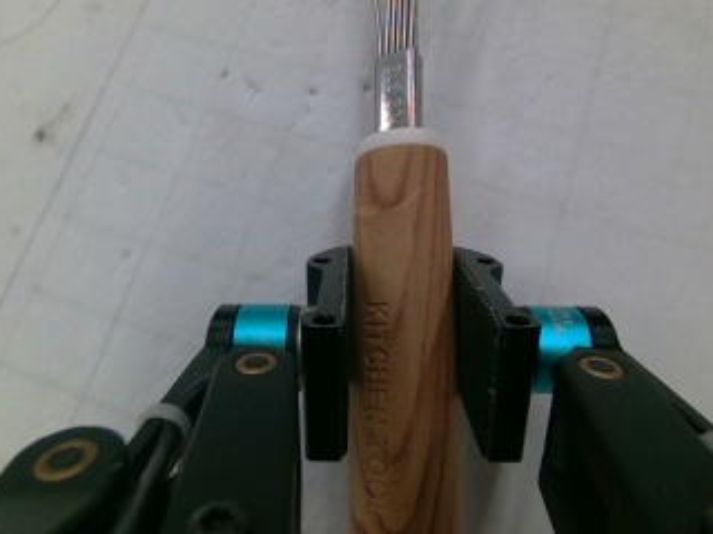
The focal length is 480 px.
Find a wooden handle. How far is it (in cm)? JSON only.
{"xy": [399, 212], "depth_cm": 8.4}
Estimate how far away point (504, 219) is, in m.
0.116
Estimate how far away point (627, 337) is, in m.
0.107
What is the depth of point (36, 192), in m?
0.126
